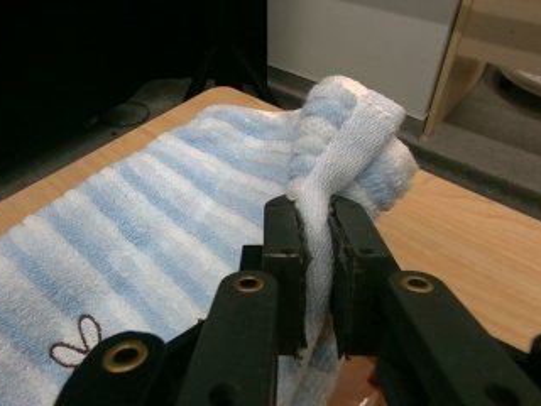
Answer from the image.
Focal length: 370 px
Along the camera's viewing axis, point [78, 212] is 0.16 meters out.
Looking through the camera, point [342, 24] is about 1.30 meters away.
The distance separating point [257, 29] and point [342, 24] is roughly 0.35 meters.
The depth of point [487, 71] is 1.68 meters.
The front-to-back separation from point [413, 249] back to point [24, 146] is 1.01 meters.
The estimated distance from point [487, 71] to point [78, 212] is 1.97 meters.
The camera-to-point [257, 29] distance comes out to 1.47 meters.
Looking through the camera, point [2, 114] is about 1.21 meters away.
